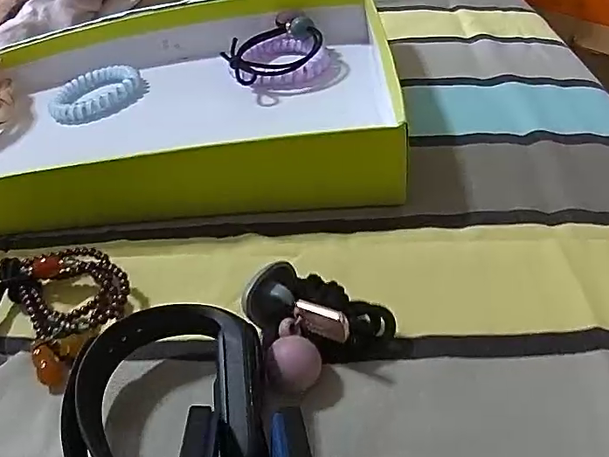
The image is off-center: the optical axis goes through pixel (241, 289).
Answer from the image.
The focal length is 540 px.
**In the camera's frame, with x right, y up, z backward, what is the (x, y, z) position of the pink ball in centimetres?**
(1.4, -1.8, -13.9)

